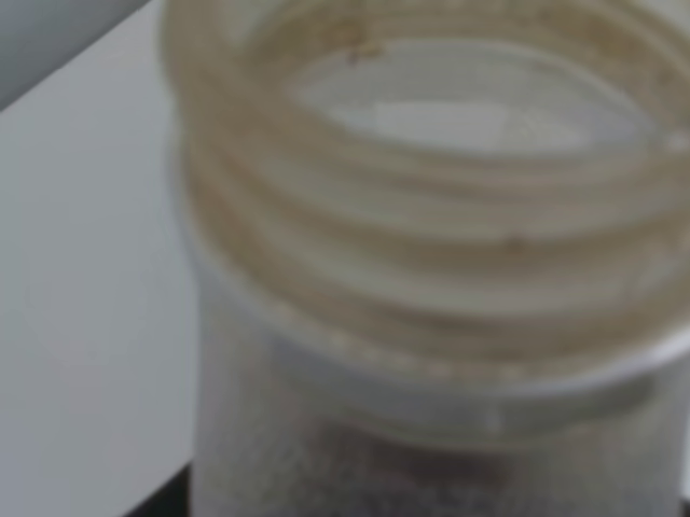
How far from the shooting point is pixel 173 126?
208mm

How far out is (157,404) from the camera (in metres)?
0.145

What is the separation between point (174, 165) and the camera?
0.199 metres

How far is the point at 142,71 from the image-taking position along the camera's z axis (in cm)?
22.8

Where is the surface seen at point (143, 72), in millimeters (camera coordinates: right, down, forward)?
(-69, -63, 228)

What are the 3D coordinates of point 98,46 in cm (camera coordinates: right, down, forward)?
(-8.8, -7.5, 23.8)

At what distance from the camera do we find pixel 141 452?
138 millimetres

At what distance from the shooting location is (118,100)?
0.718ft

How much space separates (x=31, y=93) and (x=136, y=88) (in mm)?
34

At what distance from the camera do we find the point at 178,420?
0.143 m

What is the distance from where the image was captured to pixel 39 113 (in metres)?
0.213

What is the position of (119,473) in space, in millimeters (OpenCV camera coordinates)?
(-46, 44, 135)

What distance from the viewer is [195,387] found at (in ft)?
0.485
